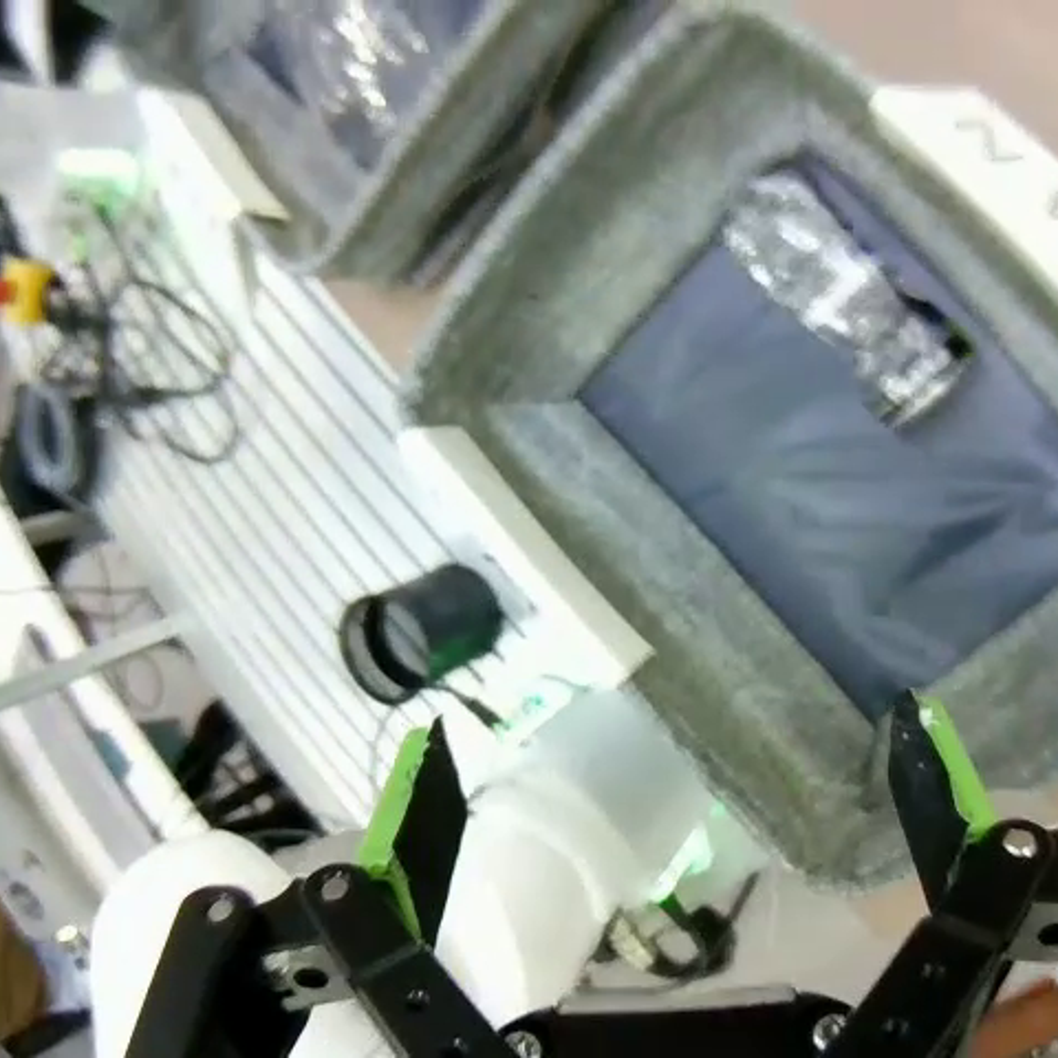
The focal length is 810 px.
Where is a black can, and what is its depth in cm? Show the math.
Position in the image: (444, 622)
Edges: (399, 587), (443, 676)
Apparent span = √((443 - 399)² + (676 - 587)²) = 99 px
Real span ≈ 7.0 cm
Depth = focal length · real span / apparent span = 810 · 7.0 / 99 = 57.3 cm
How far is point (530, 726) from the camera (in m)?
0.541
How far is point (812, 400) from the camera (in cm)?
34.4
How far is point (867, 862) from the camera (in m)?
0.304
